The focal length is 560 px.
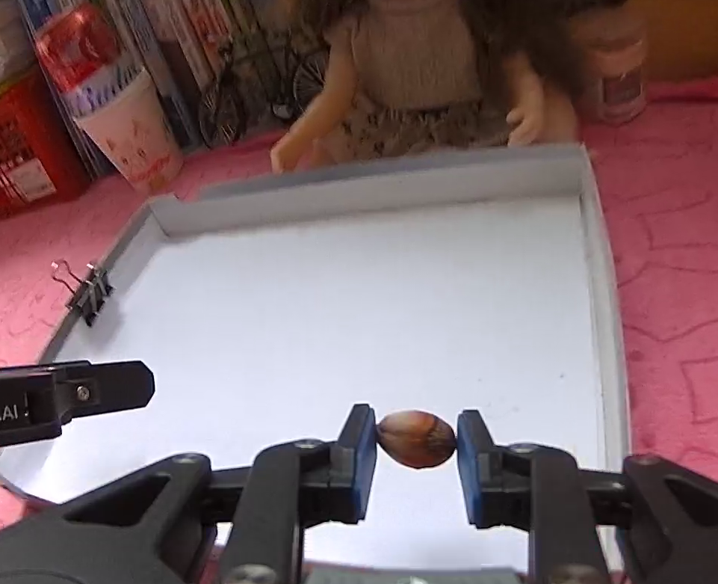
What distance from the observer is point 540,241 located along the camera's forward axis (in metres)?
0.282

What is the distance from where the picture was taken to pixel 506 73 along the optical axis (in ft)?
1.023

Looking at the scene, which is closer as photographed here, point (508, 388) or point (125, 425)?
point (508, 388)

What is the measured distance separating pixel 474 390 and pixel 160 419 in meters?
0.162

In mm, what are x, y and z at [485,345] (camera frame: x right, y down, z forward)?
(57, 24, 248)

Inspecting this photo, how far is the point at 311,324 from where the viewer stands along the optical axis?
0.291 metres

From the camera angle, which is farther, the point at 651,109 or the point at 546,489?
the point at 651,109

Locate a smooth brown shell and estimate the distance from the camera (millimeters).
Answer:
(416,440), 131 millimeters

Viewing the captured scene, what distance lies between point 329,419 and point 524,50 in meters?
0.245

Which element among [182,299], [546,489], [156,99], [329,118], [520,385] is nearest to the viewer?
[546,489]

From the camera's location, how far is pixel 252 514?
0.242 feet

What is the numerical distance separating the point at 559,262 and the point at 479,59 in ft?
0.461

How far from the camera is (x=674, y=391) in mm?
201

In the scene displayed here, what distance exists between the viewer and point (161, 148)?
1.528 feet

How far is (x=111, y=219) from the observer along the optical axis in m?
0.474

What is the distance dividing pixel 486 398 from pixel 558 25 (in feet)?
0.778

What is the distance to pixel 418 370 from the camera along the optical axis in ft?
0.819

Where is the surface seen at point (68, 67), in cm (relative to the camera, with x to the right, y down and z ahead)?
(-24.2, -18.0, 38.4)
